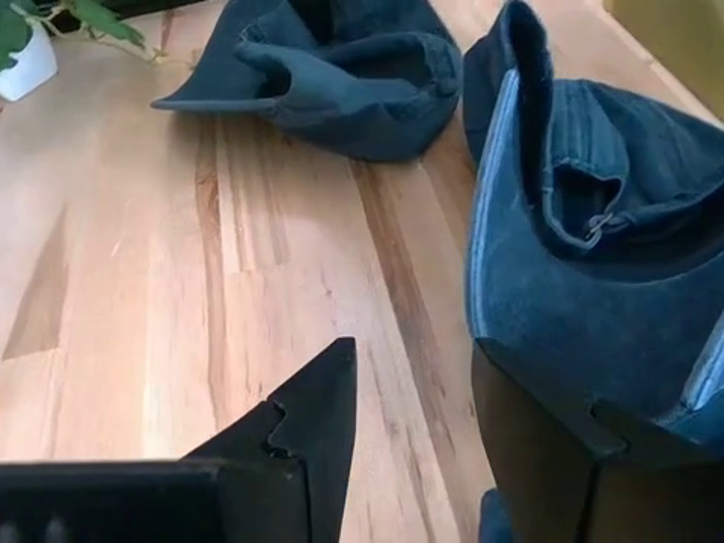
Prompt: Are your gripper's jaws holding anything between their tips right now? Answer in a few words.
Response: No, nothing between them

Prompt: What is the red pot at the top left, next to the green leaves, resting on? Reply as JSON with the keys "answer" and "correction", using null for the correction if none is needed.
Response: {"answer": "the wooden surface", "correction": "The pot is white, not red."}

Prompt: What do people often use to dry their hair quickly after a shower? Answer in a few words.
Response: A hair dryer

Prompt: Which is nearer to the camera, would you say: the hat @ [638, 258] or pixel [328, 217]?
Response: the hat @ [638, 258]

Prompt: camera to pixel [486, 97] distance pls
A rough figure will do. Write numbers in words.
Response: ten inches

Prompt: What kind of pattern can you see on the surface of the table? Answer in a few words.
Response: Wood grain in planks

